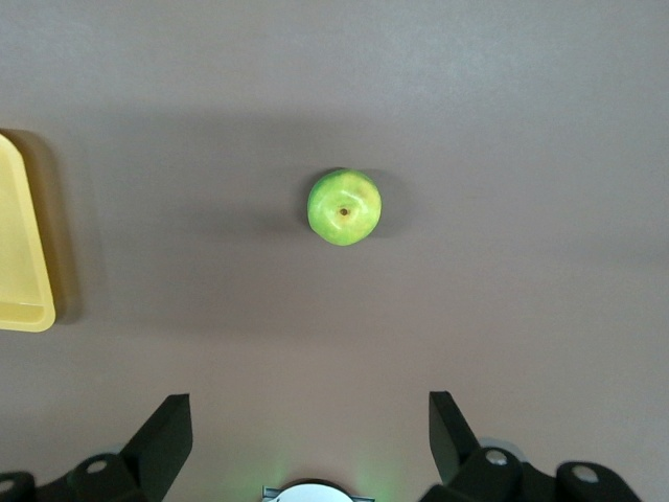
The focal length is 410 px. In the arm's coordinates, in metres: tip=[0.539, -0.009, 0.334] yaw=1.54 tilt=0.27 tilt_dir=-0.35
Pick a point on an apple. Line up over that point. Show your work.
Apple: pixel (345, 199)
Spot straight below the gripper: (345, 214)
Offset right in the image ≈ 0.000 m
Offset up in the image ≈ 0.015 m
Image right, in the arm's axes = (cos(yaw), sin(yaw)) = (cos(1.54), sin(1.54)) = (0.031, 1.000)
Image up, in the arm's axes = (-sin(yaw), cos(yaw)) = (-1.000, 0.031)
Move = offset right · image right + offset up · image up = 0.000 · (0.031, 1.000) + 0.015 · (-1.000, 0.031) = (-0.015, 0.000) m
Goal = tip + move = (0.539, -0.009) + (-0.015, 0.000) = (0.524, -0.009) m
Length of the move = √((-0.015)² + 0.000²) = 0.015 m
Lined up before moving (within 0.02 m)? 0.015 < 0.02, so yes
